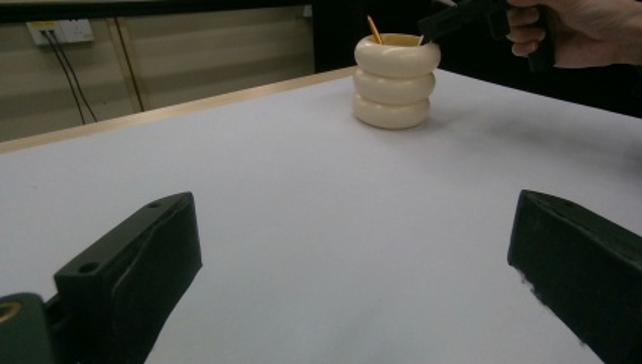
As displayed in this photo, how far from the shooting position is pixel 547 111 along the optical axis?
47.8cm

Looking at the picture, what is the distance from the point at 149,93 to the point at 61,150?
1.23 metres

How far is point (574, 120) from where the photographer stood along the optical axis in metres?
0.45

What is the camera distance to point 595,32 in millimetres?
320

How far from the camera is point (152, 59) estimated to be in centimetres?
138.6

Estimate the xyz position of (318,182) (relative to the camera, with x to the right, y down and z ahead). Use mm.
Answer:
(-2, 0, 314)

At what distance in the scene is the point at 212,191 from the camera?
0.980 ft

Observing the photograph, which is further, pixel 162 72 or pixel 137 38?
pixel 162 72

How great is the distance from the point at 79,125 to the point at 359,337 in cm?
150.7

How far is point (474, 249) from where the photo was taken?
244mm

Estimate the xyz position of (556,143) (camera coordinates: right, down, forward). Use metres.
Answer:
(0.284, -0.047, 0.393)

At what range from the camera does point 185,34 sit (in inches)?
55.94

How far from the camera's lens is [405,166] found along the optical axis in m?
0.34

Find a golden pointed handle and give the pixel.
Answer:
[373, 28]

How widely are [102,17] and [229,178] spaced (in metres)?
0.89

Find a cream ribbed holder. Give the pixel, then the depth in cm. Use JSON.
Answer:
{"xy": [395, 84], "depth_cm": 38.1}

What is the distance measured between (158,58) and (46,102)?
0.44 m

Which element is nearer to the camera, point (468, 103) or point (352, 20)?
point (468, 103)

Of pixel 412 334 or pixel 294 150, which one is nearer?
pixel 412 334
